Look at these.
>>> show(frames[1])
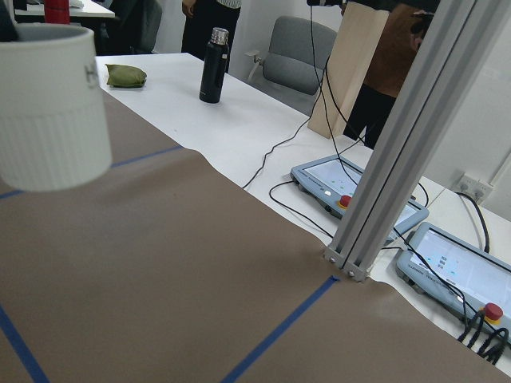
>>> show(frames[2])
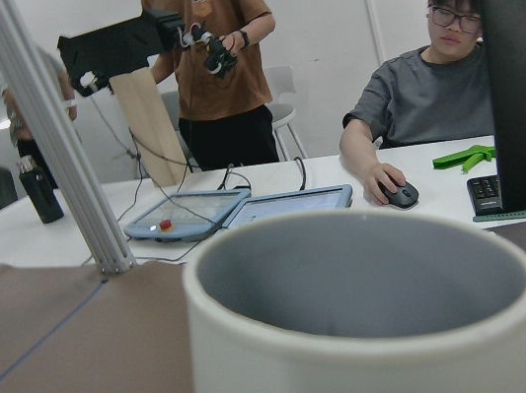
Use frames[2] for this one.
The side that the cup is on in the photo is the right.
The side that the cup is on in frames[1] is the left.
